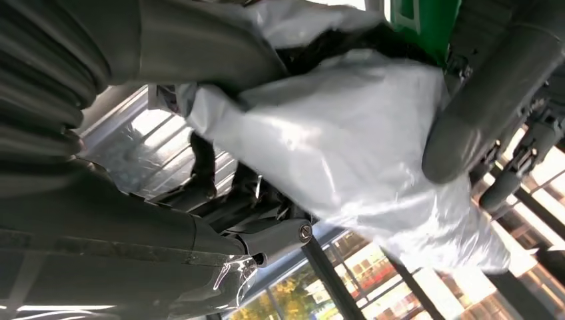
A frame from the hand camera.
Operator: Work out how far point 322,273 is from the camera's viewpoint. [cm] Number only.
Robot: 305.4
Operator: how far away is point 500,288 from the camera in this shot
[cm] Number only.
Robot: 246.9
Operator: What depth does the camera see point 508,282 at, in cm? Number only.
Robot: 244.9
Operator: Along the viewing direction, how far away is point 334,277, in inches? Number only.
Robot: 117.9
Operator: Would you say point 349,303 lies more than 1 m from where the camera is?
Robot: yes
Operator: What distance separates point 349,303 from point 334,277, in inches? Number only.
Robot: 10.9
